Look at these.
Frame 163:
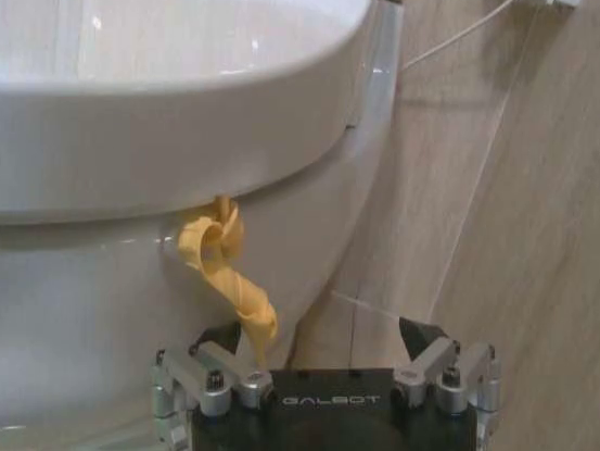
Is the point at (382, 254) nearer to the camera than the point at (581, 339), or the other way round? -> the point at (581, 339)
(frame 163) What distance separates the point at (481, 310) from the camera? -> 24.4 inches
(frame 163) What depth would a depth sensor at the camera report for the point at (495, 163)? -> 26.3 inches
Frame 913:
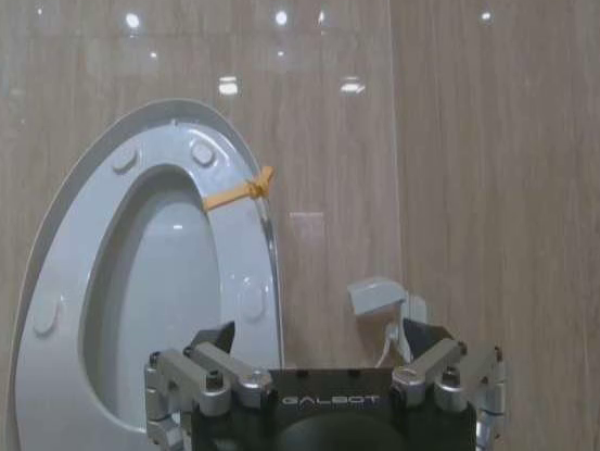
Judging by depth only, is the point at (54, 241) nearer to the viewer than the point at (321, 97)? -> yes
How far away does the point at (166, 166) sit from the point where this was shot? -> 23.6 inches
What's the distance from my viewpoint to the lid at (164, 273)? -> 23.6 inches
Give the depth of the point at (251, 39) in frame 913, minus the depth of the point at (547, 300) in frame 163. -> 17.7 inches
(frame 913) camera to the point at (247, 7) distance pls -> 35.4 inches
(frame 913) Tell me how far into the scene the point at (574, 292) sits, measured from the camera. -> 13.0 inches
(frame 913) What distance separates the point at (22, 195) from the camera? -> 33.7 inches
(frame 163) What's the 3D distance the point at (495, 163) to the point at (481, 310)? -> 8.4 inches
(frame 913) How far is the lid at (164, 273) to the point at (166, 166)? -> 5.3 inches
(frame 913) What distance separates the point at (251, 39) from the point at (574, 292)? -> 31.3 inches
